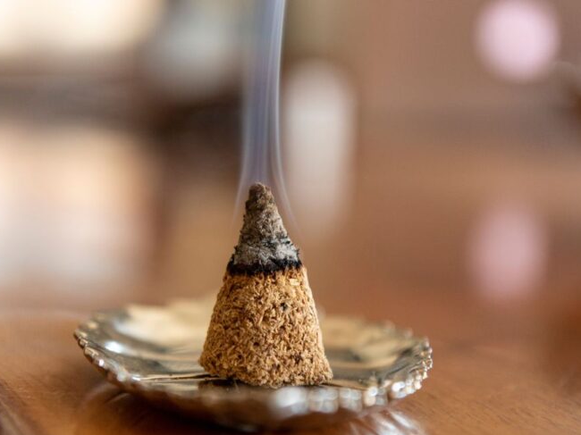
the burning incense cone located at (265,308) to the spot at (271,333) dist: 0.5cm.
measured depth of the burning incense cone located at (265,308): 23.6cm.
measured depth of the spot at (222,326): 23.8cm.
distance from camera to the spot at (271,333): 23.5cm.
